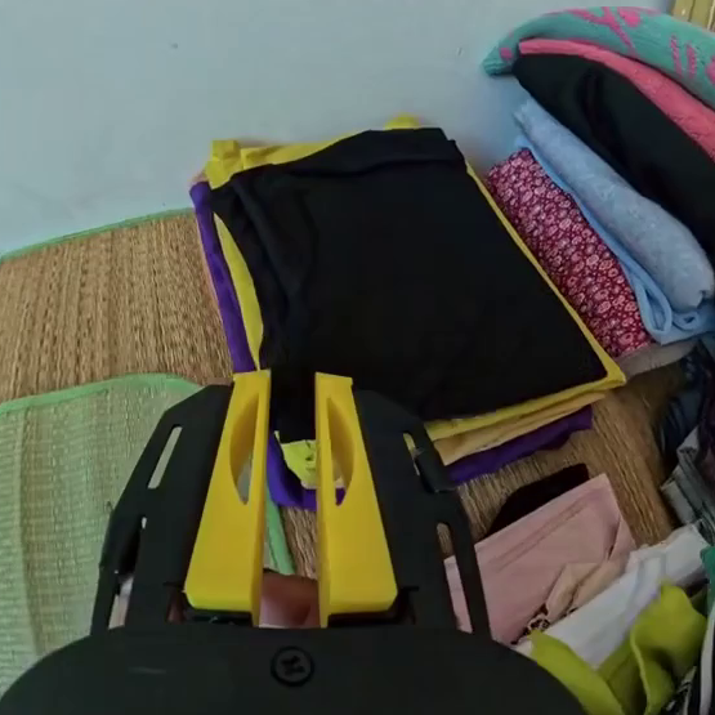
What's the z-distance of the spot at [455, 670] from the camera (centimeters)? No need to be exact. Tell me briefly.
The range from the camera to the spot at [455, 670] is 4 centimetres.
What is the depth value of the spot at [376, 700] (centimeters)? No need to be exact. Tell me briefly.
The range from the camera to the spot at [376, 700] is 4 centimetres.
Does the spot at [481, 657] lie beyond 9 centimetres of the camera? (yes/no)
No.
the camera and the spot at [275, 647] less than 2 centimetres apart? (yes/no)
No.
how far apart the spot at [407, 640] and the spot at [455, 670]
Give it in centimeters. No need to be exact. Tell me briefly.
From the spot at [407, 640] to the spot at [455, 670] it is 1 centimetre.
